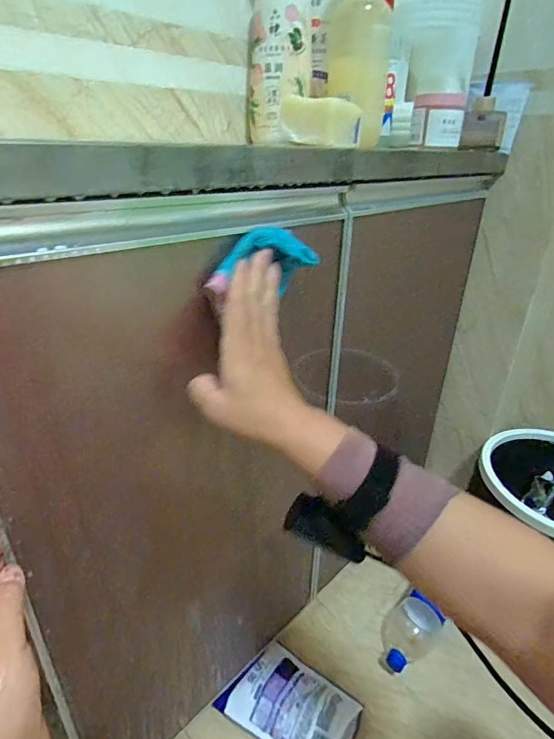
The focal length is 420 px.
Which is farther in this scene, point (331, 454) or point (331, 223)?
point (331, 223)

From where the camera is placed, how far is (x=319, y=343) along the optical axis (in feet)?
1.778

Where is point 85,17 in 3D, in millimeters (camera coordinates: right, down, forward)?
(-180, -331, 372)

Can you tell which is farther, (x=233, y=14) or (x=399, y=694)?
(x=399, y=694)

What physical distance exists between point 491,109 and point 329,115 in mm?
354

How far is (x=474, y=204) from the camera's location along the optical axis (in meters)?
0.696

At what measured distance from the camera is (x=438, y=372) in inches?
33.92

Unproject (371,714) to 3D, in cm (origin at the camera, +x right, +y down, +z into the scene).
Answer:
(15.0, 54.0, 69.1)

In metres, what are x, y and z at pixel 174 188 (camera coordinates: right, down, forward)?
(-0.075, -0.134, 0.299)

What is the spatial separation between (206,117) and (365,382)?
0.688 meters

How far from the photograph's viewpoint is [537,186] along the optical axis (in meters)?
0.618

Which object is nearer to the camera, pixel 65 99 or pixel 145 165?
pixel 145 165

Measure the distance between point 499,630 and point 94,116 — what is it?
0.566 meters

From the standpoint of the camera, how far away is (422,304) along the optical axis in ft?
2.796

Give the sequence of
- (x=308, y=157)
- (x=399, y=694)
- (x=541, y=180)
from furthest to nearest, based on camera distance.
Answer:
(x=399, y=694) > (x=541, y=180) > (x=308, y=157)

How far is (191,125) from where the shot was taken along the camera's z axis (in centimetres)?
48.0

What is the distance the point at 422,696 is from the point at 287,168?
814 mm

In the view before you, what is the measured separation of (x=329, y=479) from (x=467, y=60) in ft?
2.133

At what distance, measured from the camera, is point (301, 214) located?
45.2 cm

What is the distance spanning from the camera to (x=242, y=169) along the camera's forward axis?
0.327 metres

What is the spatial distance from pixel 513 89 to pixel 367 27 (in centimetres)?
34.4

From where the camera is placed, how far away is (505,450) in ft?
2.813

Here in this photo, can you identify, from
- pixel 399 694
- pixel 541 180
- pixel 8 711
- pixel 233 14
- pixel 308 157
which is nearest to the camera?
pixel 8 711
